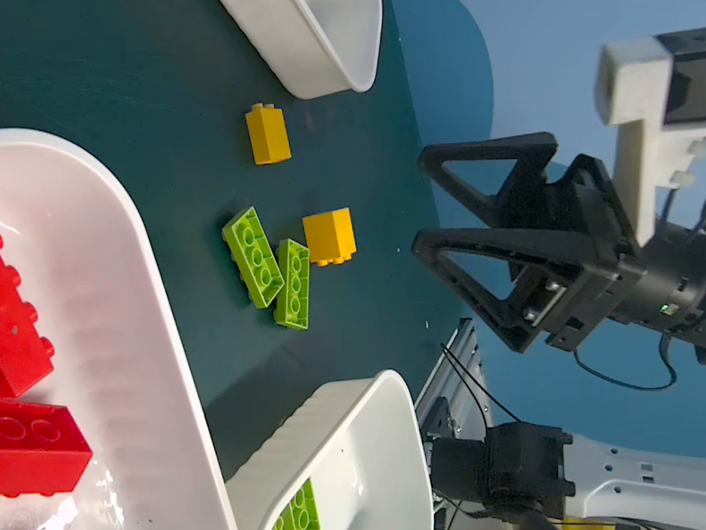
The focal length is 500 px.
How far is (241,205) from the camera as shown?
364 mm

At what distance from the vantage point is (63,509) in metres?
0.221

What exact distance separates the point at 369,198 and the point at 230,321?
27.3cm

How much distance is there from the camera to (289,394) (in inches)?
15.60

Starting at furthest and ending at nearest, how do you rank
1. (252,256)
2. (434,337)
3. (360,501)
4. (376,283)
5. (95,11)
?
(434,337) > (376,283) > (360,501) > (252,256) > (95,11)

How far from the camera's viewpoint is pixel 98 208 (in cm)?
19.4

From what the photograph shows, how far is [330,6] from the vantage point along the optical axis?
482mm

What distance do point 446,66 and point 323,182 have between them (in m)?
0.383

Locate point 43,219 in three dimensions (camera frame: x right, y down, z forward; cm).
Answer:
(-13.7, -1.8, 20.2)

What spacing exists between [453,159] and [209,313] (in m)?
0.177

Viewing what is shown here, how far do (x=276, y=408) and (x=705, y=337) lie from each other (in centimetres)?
26.2

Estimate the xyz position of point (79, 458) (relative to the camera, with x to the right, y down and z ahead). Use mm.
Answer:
(-115, 75, 197)

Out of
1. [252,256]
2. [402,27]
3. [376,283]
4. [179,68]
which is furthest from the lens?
[402,27]

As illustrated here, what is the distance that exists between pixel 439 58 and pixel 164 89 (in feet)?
1.812

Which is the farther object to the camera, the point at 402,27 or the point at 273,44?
the point at 402,27

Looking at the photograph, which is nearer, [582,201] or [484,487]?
[582,201]

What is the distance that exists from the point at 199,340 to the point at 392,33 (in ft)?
1.843

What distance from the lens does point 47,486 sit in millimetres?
191

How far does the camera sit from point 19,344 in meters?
0.180

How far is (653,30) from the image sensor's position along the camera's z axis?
2.262ft

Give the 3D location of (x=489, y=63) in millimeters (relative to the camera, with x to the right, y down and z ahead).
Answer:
(183, -267, 751)

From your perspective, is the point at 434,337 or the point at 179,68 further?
the point at 434,337

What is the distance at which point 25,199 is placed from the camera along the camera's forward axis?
0.192 meters
